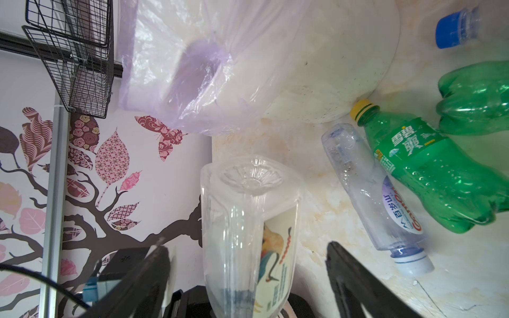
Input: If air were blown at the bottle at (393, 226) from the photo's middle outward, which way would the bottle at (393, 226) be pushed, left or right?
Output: right
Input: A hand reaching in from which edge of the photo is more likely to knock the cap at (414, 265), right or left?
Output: right
